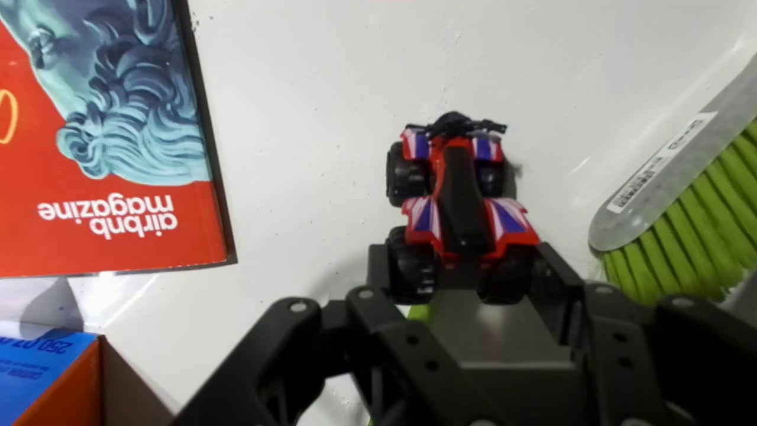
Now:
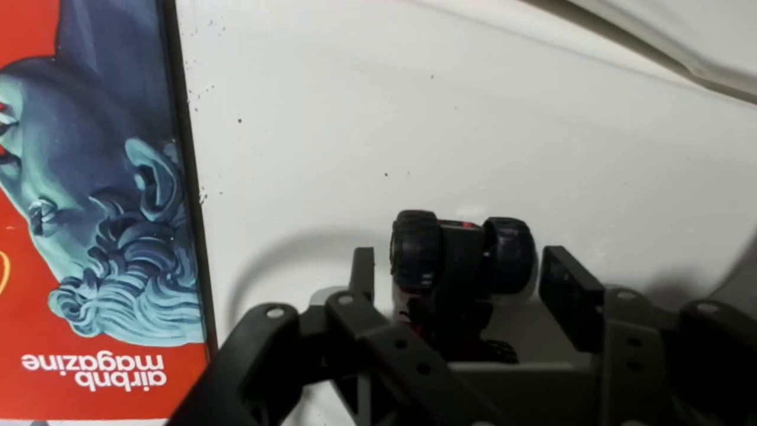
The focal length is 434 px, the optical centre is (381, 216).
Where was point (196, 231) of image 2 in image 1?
[191, 61]
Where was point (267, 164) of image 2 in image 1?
out of view
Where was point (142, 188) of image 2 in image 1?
[133, 7]
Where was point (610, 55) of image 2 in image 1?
out of view
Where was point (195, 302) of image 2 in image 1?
[197, 135]
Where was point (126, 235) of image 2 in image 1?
[124, 62]
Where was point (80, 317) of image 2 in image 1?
[88, 157]
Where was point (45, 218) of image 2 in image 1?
[44, 48]
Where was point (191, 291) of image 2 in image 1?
[191, 123]
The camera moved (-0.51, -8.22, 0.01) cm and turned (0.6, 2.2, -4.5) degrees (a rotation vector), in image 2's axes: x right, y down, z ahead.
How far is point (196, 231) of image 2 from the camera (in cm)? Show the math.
Same point in image 1: (191, 61)
Lens distortion: small
Corrected for the turn = (191, 61) rotated by (-0.6, -2.2, 4.5) degrees = (184, 48)
Parallax in y = 48 - 231 = -183 px
Pixels from centre = 48 - 216 = -168 px
Depth = (focal length * move down - pixels from centre * move ahead) / parallax = (434 * (-8.22) - (-168) * 0.01) / (-183) = (-3567.48 - (-1.68)) / (-183) = -3565.8 / (-183) = 19.5 cm
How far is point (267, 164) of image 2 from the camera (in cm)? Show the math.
Same point in image 1: out of view, so can't triangulate
Depth by eye ~ 18.7 cm
